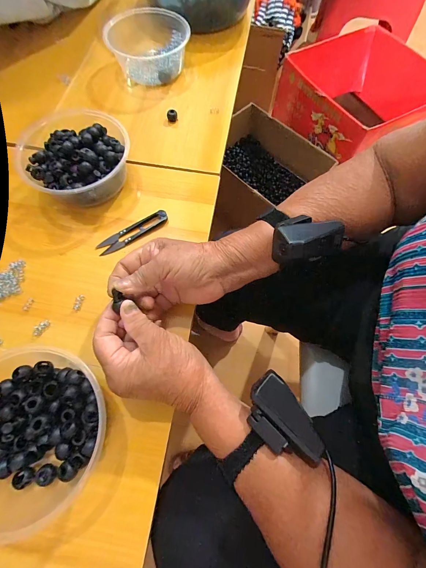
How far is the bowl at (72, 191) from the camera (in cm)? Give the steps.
Endpoints: (15, 156), (127, 156)
Real size: about 15.6 cm
Apparent size = 127 - 15 = 112 px
Focal length: about 260 px
Distance = focal length * real size / apparent size = 260 * 15.6 / 112 = 36.2 cm
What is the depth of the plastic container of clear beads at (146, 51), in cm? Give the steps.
Endpoints: (102, 36), (190, 36)
Real size: about 15.8 cm
Apparent size = 190 - 102 = 88 px
Distance = focal length * real size / apparent size = 260 * 15.8 / 88 = 46.7 cm
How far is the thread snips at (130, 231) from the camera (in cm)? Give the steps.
Endpoints: (96, 249), (166, 212)
Real size: about 10.7 cm
Apparent size = sqrt((166 - 96)^2 + (249 - 212)^2) = 79 px
Distance = focal length * real size / apparent size = 260 * 10.7 / 79 = 35.2 cm
